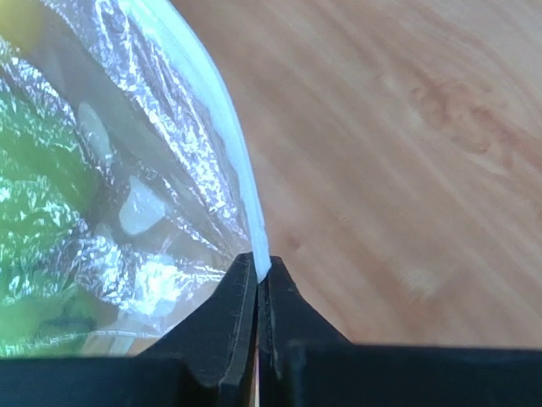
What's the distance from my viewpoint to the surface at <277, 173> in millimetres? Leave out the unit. 266
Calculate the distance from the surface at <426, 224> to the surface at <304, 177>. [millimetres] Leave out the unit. 66
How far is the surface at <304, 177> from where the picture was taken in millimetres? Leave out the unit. 264
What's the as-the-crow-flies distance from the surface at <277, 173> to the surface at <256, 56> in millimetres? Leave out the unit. 63
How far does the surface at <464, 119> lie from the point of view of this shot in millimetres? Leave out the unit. 256
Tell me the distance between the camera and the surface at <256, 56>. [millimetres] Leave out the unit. 270
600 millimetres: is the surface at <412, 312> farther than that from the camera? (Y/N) N.
